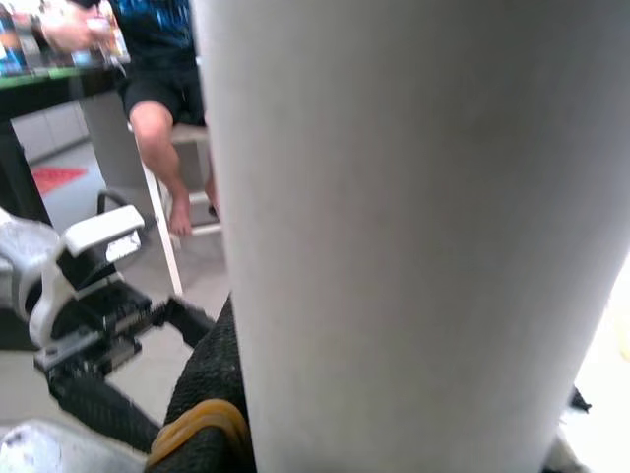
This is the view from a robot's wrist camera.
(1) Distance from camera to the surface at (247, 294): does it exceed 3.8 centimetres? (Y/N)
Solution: Y
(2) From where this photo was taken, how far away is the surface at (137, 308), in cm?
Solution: 25.5 centimetres from the camera.
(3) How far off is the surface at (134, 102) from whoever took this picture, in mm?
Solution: 1078 millimetres from the camera.
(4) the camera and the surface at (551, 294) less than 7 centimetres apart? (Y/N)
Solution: Y
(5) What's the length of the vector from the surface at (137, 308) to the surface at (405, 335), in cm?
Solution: ~24.4 centimetres
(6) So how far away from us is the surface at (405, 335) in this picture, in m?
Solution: It's roughly 0.049 metres from the lens.
